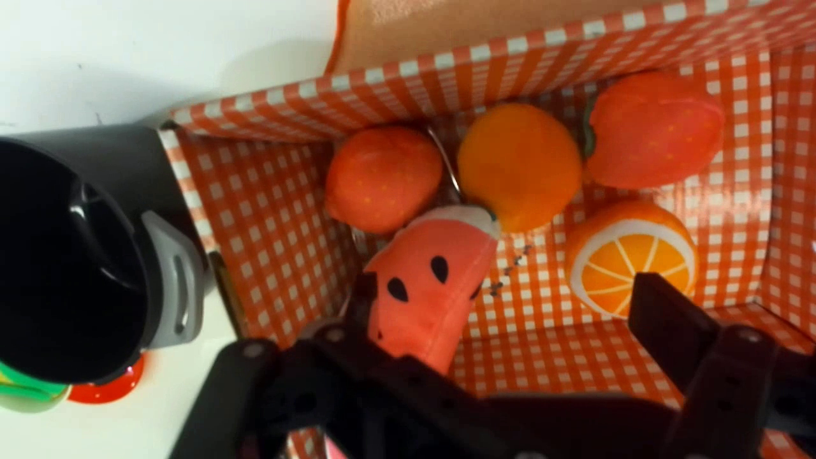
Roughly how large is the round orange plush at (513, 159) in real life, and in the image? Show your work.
Physical size: about 5.4 cm
Endpoints: (473, 124), (565, 205)
Apparent size = sqrt((565 - 473)^2 + (205 - 124)^2) = 123 px
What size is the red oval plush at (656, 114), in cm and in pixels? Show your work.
Physical size: about 4.6 cm
Endpoints: (653, 186), (658, 71)
Apparent size = sqrt((658 - 653)^2 + (186 - 71)^2) = 115 px
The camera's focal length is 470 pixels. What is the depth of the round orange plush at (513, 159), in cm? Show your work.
Distance from the camera = focal length * physical size / apparent size = 470 * 5.4 / 123 = 20.6 cm
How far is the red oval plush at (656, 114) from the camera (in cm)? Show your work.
Distance from the camera = focal length * physical size / apparent size = 470 * 4.6 / 115 = 18.8 cm
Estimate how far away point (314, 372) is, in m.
0.11
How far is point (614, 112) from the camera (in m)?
0.19
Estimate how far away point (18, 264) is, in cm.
24.3
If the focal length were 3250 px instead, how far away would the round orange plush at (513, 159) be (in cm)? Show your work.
Distance from the camera = focal length * physical size / apparent size = 3250 * 5.4 / 123 = 142.7 cm
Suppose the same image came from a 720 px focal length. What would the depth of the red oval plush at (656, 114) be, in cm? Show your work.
Distance from the camera = focal length * physical size / apparent size = 720 * 4.6 / 115 = 28.8 cm
